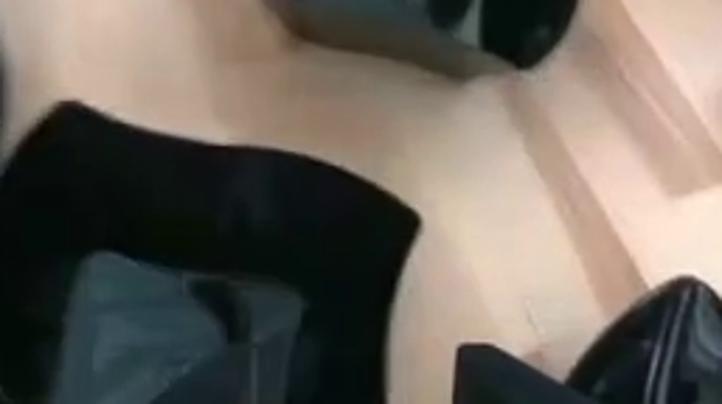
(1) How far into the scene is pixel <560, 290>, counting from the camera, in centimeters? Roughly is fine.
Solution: I'd estimate 23 cm.
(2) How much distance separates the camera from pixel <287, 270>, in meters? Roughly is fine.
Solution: Close to 0.20 m.
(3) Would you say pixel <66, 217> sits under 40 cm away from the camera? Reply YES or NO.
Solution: YES
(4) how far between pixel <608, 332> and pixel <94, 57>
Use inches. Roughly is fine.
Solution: Estimated: 6 in.
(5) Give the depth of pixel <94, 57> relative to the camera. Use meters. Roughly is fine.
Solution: 0.24 m from the camera.
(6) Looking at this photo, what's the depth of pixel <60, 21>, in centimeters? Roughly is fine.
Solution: Pixel <60, 21> sits about 25 cm away.
